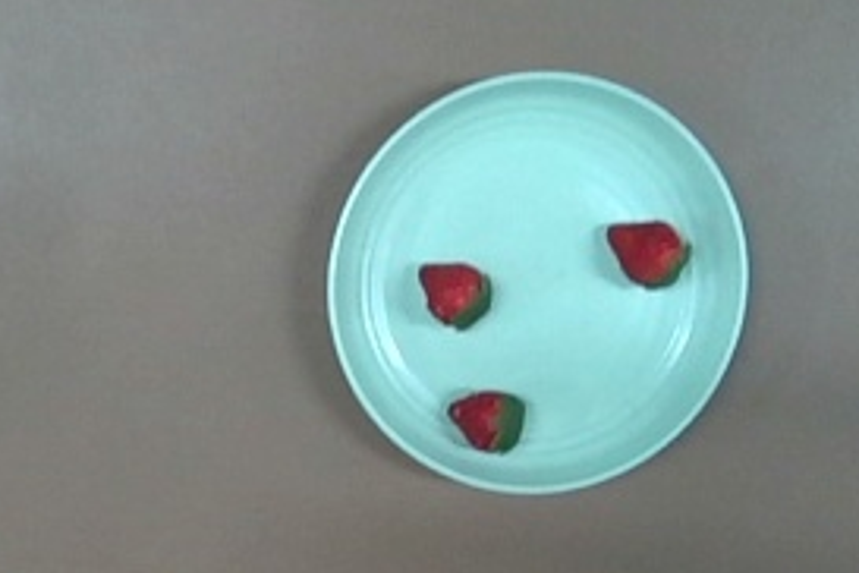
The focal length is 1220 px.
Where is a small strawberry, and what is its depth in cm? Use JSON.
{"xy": [649, 250], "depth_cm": 57.0}
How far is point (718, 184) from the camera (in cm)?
56.5
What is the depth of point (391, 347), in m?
0.602
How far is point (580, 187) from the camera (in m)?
0.588
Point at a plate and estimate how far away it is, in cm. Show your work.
Position in the image: (511, 174)
Edge pixels: (328, 283), (747, 283)
Apparent size = 747 - 328 = 419 px
True size ≈ 19.8 cm
Distance = focal length * true size / apparent size = 1220 * 19.8 / 419 = 57.7 cm
